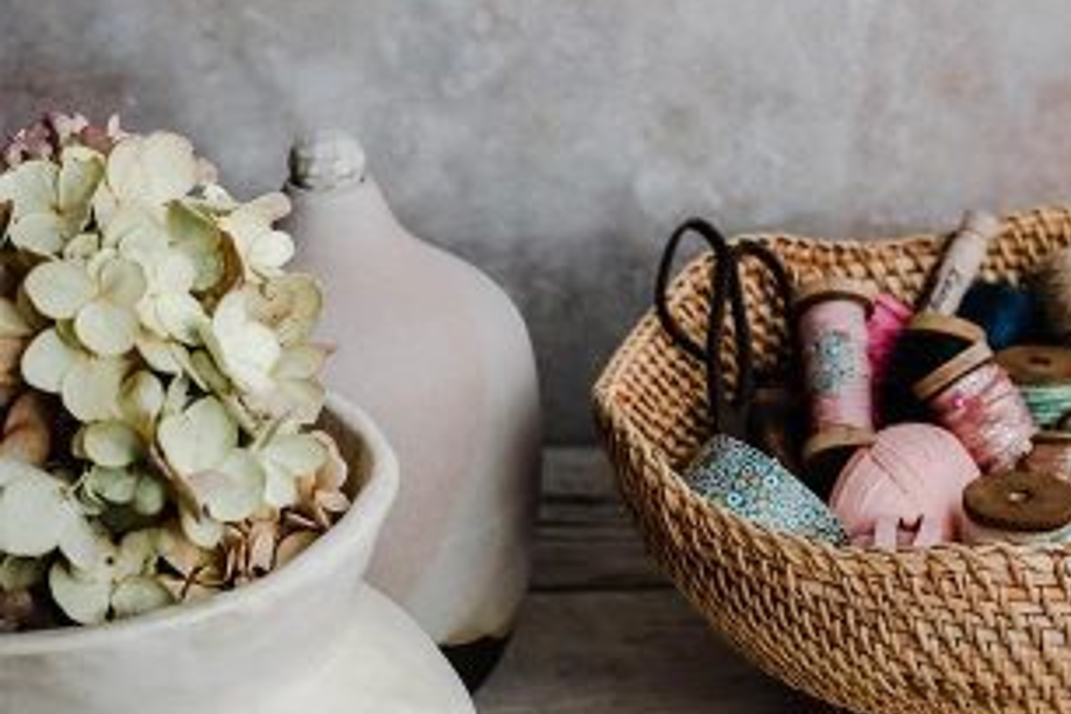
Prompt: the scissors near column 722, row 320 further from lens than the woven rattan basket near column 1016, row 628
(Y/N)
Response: Y

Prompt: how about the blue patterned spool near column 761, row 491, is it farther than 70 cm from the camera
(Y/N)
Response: Y

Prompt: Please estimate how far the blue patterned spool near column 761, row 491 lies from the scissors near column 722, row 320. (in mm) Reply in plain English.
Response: Straight-line distance, the blue patterned spool near column 761, row 491 to the scissors near column 722, row 320: 116 mm.

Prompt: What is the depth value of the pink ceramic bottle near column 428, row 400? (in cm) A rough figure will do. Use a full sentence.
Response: From where the picture was taken, the pink ceramic bottle near column 428, row 400 is about 121 cm away.

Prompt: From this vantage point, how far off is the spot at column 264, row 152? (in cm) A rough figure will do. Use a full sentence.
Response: The spot at column 264, row 152 lies at roughly 141 cm from the camera.

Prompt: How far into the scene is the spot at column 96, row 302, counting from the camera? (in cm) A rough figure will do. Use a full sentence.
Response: The distance from the camera to the spot at column 96, row 302 is 93 cm.

